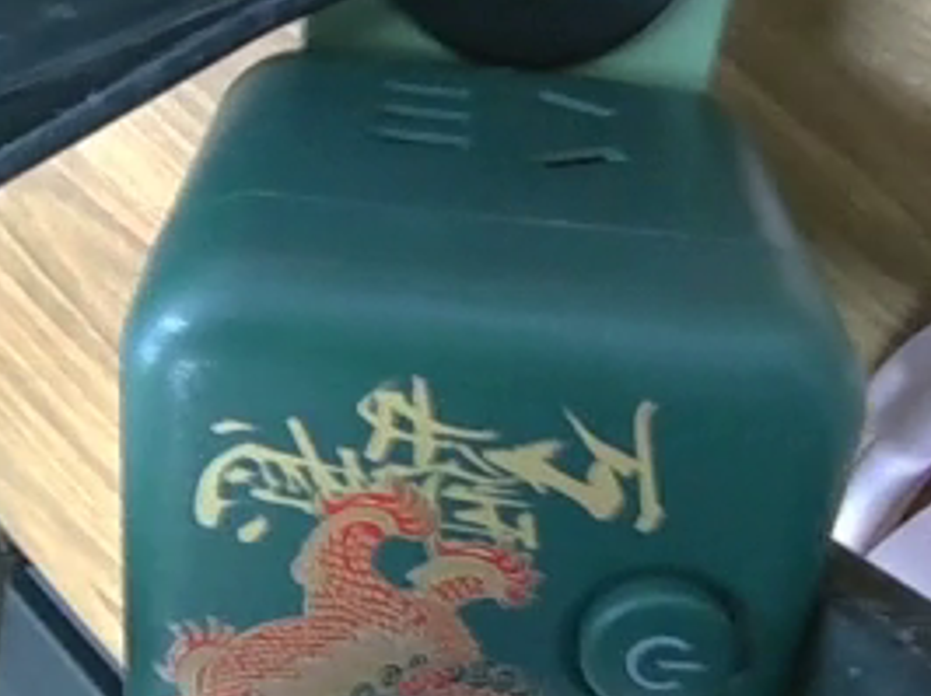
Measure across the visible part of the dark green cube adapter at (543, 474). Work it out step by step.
Real size: about 5.5 cm
Endpoints: (128, 375), (823, 541)
Apparent size = sqrt((823 - 128)^2 + (541 - 375)^2) = 715 px
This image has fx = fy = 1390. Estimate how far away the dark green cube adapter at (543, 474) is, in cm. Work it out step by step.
Distance from the camera = focal length * real size / apparent size = 1390 * 5.5 / 715 = 10.7 cm
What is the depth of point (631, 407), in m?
0.102
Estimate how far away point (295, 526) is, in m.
0.108
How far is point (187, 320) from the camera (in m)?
0.102
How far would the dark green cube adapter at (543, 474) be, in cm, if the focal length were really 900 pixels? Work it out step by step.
Distance from the camera = focal length * real size / apparent size = 900 * 5.5 / 715 = 6.9 cm
